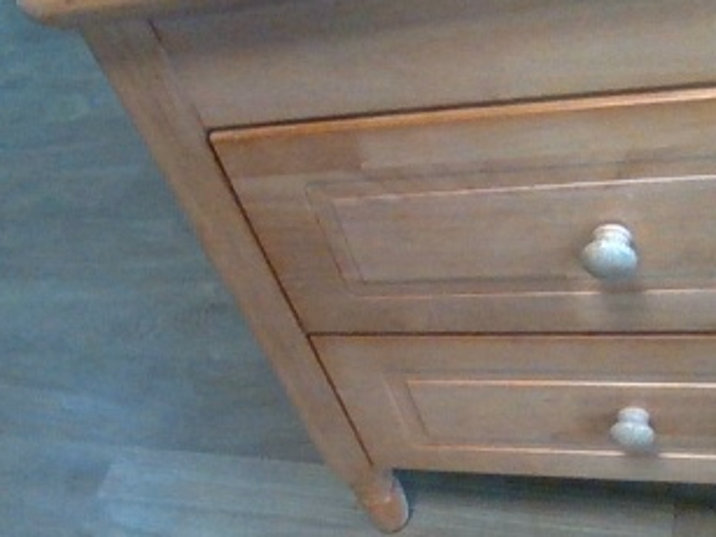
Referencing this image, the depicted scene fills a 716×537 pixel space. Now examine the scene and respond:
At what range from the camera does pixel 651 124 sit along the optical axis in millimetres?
394

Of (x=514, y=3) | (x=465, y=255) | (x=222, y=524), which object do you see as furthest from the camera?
(x=222, y=524)

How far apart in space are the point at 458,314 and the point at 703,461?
0.19m

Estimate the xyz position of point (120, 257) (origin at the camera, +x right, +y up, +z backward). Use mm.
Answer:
(-286, 11, -1137)

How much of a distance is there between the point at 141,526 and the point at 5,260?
0.52 meters

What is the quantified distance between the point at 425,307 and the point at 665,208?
146mm

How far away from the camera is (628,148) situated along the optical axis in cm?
40.5

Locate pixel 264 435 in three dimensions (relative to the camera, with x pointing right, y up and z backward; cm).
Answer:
(-8.7, -15.7, -86.3)

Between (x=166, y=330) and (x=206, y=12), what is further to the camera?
(x=166, y=330)

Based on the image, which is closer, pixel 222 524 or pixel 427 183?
pixel 427 183

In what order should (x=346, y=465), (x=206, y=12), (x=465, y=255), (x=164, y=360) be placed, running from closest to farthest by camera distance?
(x=206, y=12) < (x=465, y=255) < (x=346, y=465) < (x=164, y=360)

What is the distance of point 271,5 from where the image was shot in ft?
1.32

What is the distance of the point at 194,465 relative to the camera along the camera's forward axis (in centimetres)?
86.3

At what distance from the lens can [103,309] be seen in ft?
3.53

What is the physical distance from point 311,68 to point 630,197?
0.505 feet

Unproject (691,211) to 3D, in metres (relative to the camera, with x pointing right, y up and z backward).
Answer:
(0.151, 0.025, -0.421)

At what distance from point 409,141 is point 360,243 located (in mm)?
77

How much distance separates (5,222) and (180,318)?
39.2cm

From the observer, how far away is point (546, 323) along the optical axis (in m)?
0.50

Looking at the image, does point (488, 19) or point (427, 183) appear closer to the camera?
point (488, 19)

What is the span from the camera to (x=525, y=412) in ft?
1.86

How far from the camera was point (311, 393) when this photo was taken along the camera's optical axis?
607 mm

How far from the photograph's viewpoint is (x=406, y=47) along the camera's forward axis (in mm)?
400
